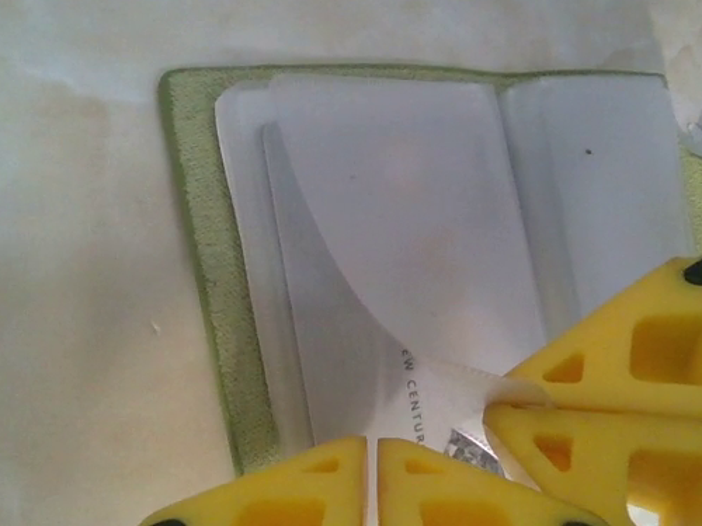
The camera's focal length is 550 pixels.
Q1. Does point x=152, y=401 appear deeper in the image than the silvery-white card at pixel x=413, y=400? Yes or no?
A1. no

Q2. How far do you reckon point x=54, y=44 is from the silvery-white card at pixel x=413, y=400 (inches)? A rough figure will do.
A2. 4 inches

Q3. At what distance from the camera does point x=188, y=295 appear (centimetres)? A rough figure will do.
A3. 10 centimetres

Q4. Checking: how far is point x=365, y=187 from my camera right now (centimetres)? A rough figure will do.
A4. 11 centimetres

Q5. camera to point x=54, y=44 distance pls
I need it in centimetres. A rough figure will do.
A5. 9 centimetres

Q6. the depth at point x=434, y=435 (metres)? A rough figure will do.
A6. 0.12 metres

